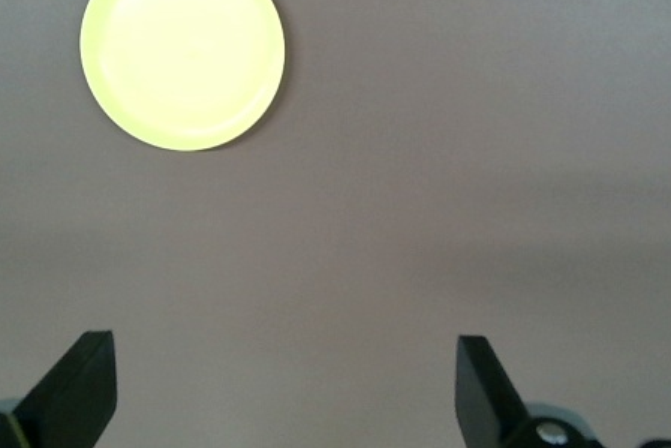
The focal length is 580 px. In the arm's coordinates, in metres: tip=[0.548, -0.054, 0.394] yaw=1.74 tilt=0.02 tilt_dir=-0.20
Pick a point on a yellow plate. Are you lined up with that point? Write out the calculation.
Yellow plate: at (181, 32)
Going straight down, the gripper lands at: (318, 144)
Error right in the image ≈ -0.125 m
Error up in the image ≈ 0.106 m
Image right, in the arm's axes = (cos(yaw), sin(yaw)) = (cos(1.74), sin(1.74)) = (-0.168, 0.986)
Image up, in the arm's axes = (-sin(yaw), cos(yaw)) = (-0.986, -0.168)
Move = error right × image right + error up × image up = -0.125 × (-0.168, 0.986) + 0.106 × (-0.986, -0.168) = (-0.084, -0.141) m
Goal = tip + move = (0.548, -0.054) + (-0.084, -0.141) = (0.464, -0.195) m
Length of the move = √((-0.084)² + (-0.141)²) = 0.164 m
Lined up (within 0.02 m)? 0.164 ≥ 0.02, so no
